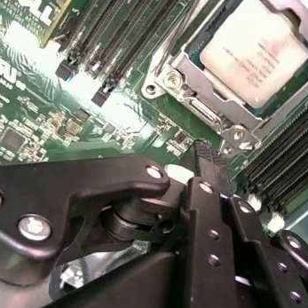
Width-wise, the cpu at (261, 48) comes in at 4.3 centimeters.
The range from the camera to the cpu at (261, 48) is 17.0 centimeters.
